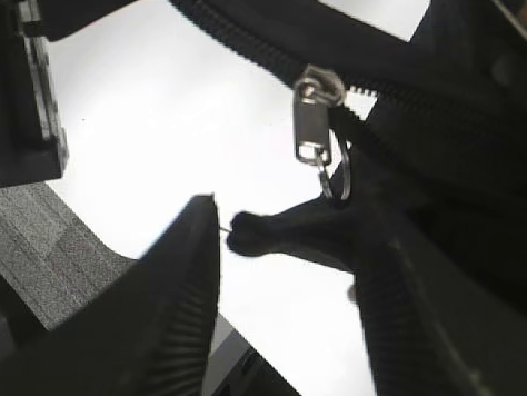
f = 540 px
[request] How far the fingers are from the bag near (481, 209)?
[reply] 4.8 centimeters
